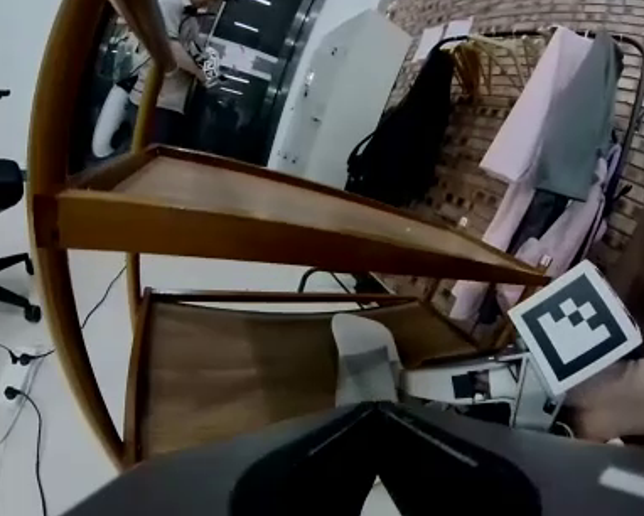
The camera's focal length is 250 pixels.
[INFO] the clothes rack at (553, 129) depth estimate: 396 mm
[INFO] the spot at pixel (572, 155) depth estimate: 368 mm
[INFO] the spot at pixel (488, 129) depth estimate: 1009 mm
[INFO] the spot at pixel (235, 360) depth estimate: 335 mm
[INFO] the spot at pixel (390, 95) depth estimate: 1688 mm
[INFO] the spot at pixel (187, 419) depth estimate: 229 mm
